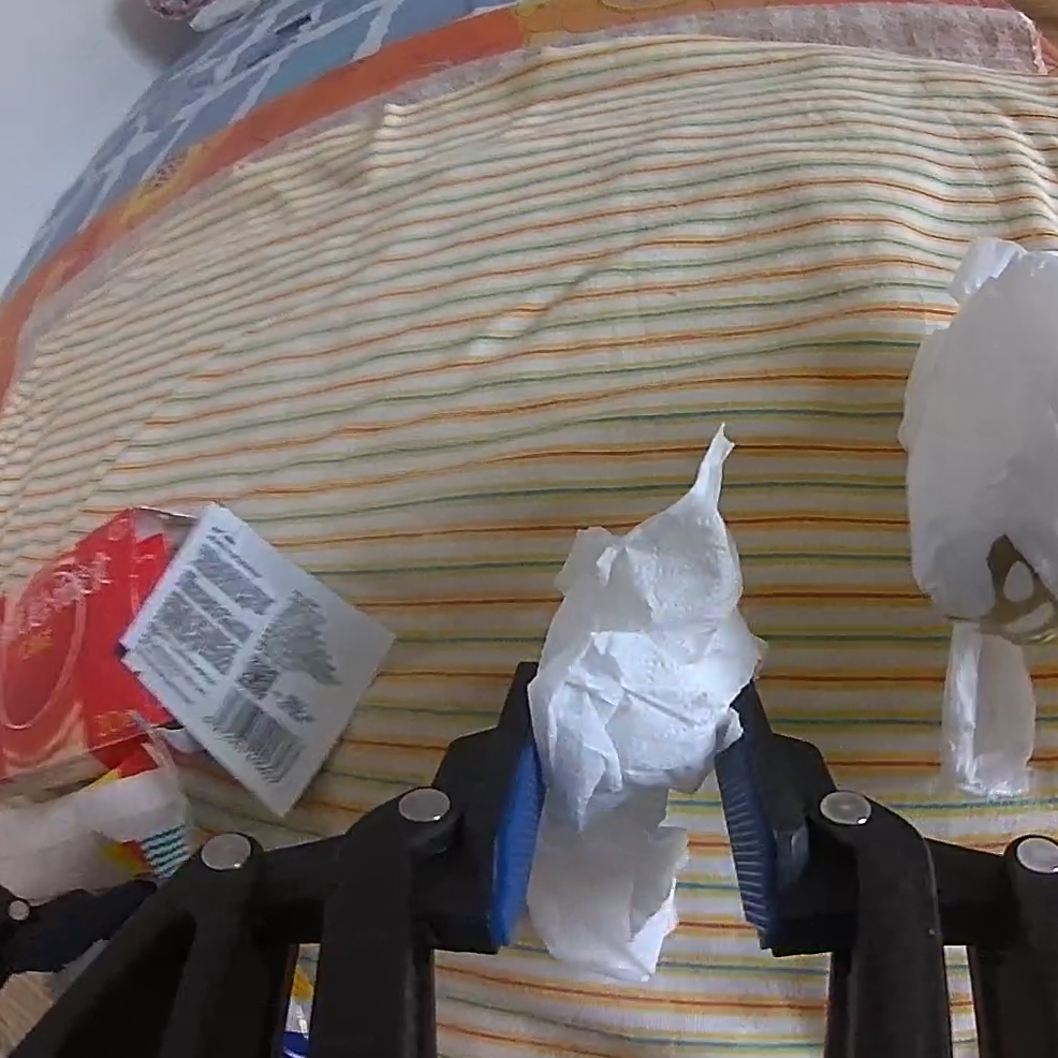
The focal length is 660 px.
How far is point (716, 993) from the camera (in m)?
0.109
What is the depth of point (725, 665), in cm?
10.5
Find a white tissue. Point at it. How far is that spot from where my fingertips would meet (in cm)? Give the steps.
Where the fingertips would meet: pixel (629, 691), depth ~ 12.9 cm
White tissue: pixel (650, 651), depth ~ 10.2 cm
Forward = object depth - fingertip depth = 10.2 - 12.9 = -2.7 cm
Right of the fingertips ~ 0.3 cm
Down from the fingertips ~ -1.4 cm
Straight-line distance = sqrt(forward**2 + right**2 + down**2) = sqrt((-2.7)**2 + 0.3**2 + (-1.4)**2) = 3.1 cm
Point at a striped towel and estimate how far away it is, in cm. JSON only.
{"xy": [454, 332], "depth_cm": 19.2}
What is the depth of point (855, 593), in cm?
13.6
